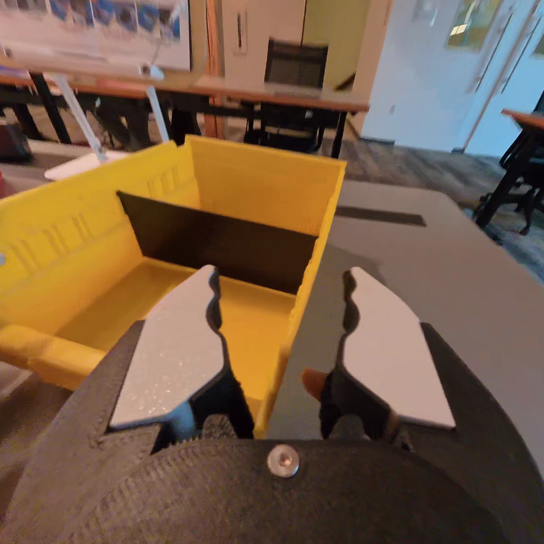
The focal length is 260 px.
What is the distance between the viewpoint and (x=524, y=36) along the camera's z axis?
3.226 metres

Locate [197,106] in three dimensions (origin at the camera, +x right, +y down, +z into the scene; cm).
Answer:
(-43.5, -96.6, 158.9)

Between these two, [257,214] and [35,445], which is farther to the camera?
[257,214]

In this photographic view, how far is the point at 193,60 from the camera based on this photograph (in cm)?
38.5

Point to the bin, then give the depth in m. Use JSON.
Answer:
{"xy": [262, 183], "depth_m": 0.337}

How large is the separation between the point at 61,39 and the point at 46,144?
309 mm

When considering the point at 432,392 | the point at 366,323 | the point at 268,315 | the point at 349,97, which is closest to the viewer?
the point at 432,392

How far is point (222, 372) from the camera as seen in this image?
7.1cm

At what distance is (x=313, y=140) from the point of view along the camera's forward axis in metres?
1.834

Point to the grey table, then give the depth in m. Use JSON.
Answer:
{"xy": [441, 309], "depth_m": 0.272}

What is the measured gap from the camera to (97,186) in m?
0.238

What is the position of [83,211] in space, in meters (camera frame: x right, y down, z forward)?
(-0.159, -0.050, 0.229)

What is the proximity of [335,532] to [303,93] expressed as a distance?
6.204 feet

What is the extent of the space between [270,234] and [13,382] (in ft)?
0.714

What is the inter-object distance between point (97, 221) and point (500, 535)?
0.966 feet

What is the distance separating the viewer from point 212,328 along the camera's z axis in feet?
0.285

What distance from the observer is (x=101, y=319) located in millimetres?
233

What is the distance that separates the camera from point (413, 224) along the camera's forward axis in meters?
0.431

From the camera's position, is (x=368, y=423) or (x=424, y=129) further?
(x=424, y=129)
